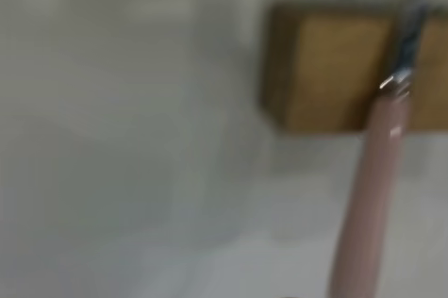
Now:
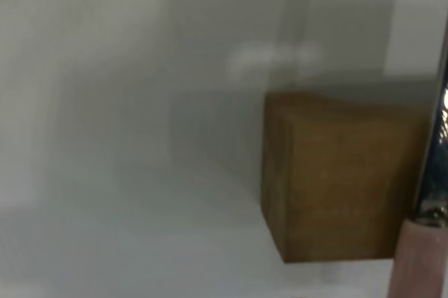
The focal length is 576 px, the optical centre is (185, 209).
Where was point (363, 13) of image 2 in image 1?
out of view
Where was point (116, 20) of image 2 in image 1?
out of view
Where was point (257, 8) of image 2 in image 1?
out of view
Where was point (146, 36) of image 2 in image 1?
out of view
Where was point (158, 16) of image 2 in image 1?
out of view
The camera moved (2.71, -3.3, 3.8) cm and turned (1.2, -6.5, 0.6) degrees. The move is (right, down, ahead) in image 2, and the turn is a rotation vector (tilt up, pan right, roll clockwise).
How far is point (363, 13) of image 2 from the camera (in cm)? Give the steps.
In image 1: out of view, so can't triangulate
Depth by eye ~ 13.7 cm
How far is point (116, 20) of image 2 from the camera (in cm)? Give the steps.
In image 1: out of view, so can't triangulate
Depth by eye ~ 13.6 cm
